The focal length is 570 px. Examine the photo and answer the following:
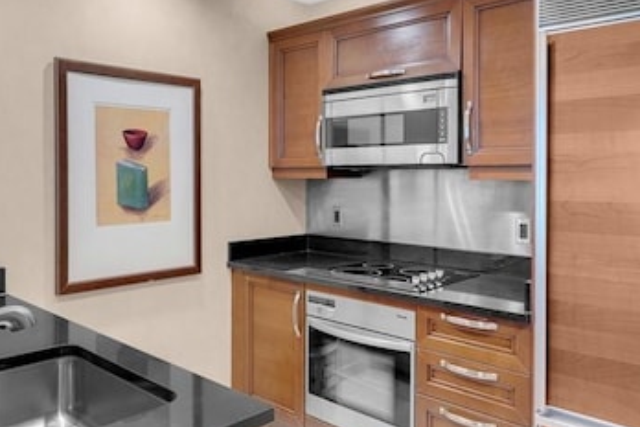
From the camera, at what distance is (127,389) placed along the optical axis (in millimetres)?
1442

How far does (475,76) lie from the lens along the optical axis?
247 centimetres

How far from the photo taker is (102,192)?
252cm

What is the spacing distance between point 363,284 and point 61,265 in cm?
131

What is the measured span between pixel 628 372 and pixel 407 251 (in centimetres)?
144

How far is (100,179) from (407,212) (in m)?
1.61

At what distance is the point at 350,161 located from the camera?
2915 mm

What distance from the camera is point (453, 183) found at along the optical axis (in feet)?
9.76

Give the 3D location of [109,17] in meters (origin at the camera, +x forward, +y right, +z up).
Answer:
(2.50, -0.97, 0.90)

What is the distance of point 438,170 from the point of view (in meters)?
3.03

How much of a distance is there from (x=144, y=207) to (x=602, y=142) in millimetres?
1941

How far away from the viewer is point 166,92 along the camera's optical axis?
273 centimetres

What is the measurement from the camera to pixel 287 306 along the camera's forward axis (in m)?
2.92

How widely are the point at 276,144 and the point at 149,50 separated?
3.07ft

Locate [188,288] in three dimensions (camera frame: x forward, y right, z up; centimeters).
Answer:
(294, -68, -38)

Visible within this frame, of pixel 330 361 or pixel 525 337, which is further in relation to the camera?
pixel 330 361

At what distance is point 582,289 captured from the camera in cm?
192

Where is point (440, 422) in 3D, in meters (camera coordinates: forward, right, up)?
(2.40, 0.48, -0.83)

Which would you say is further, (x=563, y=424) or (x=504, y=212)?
(x=504, y=212)

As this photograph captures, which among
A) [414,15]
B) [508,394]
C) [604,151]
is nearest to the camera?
[604,151]

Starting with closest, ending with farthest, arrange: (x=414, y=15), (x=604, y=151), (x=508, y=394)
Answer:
1. (x=604, y=151)
2. (x=508, y=394)
3. (x=414, y=15)

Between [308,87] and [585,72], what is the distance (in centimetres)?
160

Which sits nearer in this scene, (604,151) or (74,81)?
(604,151)
